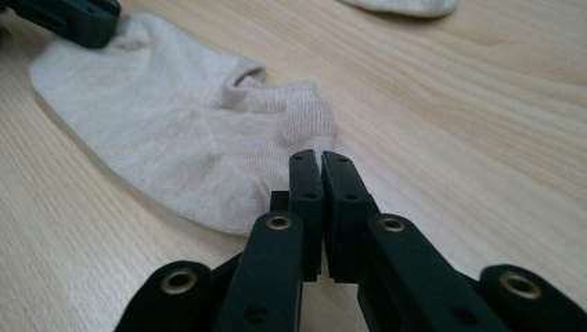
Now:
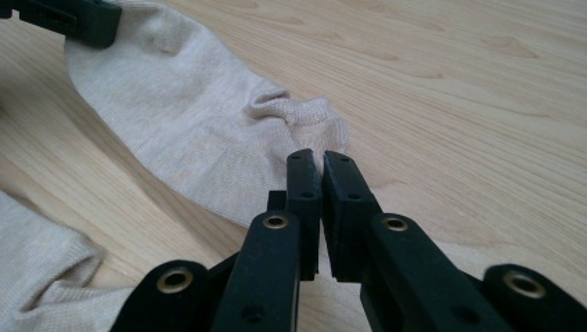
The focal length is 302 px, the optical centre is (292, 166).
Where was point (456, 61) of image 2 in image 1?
out of view
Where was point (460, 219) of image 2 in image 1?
[567, 68]
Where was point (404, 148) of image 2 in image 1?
[509, 20]
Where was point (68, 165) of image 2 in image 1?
[209, 18]
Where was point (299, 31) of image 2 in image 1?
out of view
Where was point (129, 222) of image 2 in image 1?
[273, 55]
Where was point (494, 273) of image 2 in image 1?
on the gripper
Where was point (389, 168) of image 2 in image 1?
[497, 32]
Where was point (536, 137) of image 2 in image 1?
out of view
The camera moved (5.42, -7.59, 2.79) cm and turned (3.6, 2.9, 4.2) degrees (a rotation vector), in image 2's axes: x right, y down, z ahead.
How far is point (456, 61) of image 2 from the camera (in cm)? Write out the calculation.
In image 1: out of view, so can't triangulate
Estimated depth ≈ 21.1 cm
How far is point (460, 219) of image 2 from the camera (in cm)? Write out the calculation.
In image 1: (567, 68)
Lens distortion: small
With the camera's turn undone = (567, 68) rotated by (-3.6, -2.9, -4.2) degrees = (529, 74)
Disparity in y = 74 - 219 = -145 px
Pixels from centre = 74 - 166 = -92 px
Depth = (focal length * move down - pixels from centre * move ahead) / disparity = (302 * (-7.59) - (-92) * 2.79) / (-145) = (-2292.18 - (-256.68)) / (-145) = -2035.5 / (-145) = 14.0 cm
